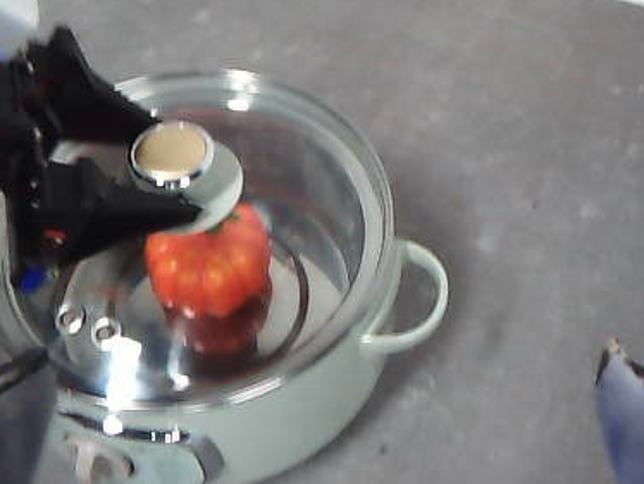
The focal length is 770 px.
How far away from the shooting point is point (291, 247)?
1.861ft

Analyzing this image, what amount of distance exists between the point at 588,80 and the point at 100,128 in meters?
0.471

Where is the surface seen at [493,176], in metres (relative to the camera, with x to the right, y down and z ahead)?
(0.142, -0.054, 0.638)

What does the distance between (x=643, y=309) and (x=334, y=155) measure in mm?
258

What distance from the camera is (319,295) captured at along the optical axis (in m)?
0.549

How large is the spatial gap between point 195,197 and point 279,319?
16.0 centimetres

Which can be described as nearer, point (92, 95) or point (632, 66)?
point (92, 95)

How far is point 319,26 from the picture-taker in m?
0.748

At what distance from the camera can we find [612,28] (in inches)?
29.12

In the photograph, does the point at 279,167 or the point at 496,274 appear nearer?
the point at 279,167

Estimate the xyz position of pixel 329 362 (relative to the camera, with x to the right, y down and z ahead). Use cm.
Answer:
(0.4, 6.3, 40.6)

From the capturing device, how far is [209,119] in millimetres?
517

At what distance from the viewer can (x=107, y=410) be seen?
1.266 ft

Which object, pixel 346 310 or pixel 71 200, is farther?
pixel 346 310

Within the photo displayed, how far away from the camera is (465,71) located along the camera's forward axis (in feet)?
2.323

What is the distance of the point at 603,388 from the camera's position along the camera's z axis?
13.0cm

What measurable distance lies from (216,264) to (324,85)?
28.7cm

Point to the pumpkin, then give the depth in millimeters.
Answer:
(210, 260), 469 millimeters
